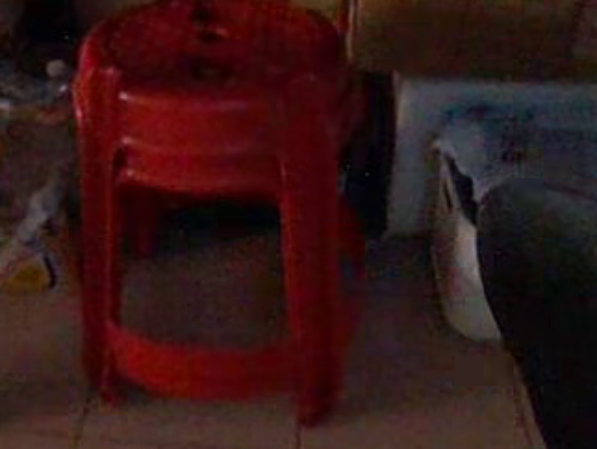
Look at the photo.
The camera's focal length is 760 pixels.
How far does the spot at pixel (325, 346) sit from the spot at pixel (253, 0) in inches?
=> 17
Depth comparison between the spot at pixel (438, 138) and the spot at pixel (325, 346): which is farther?
=> spot at pixel (438, 138)
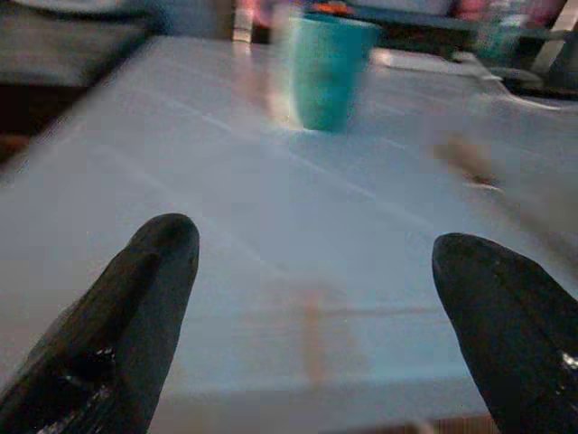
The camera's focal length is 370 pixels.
How far does the spot at pixel (125, 295) sit from the spot at pixel (227, 202) in inches?
=> 6
Depth comparison between the spot at pixel (247, 319) and the spot at pixel (150, 101): which is farther?
=> spot at pixel (150, 101)
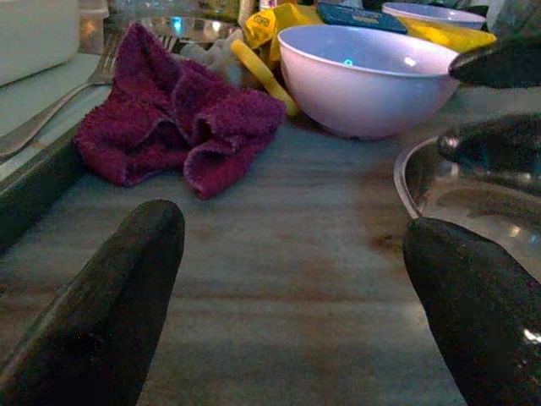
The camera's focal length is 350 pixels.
How far does the spot at pixel (489, 244) sit from the spot at pixel (340, 278) in inches?
=> 3
Depth comparison between the spot at pixel (239, 16) and the spot at pixel (489, 244): which is farther?
=> spot at pixel (239, 16)
